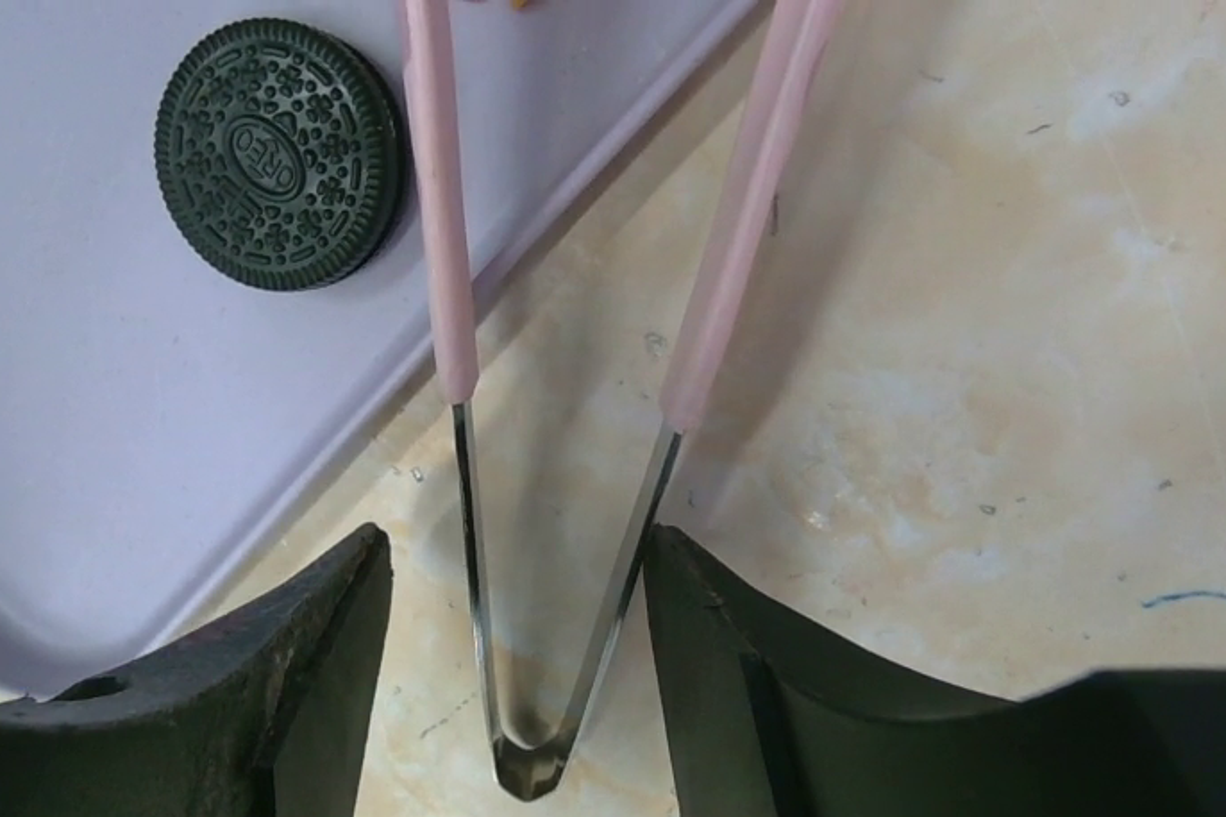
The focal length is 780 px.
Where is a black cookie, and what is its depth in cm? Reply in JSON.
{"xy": [279, 152], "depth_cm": 13.6}
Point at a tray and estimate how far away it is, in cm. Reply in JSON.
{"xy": [52, 394], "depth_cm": 16.9}
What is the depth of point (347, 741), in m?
0.11
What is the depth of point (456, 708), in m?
0.17
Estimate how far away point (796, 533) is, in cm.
14.9
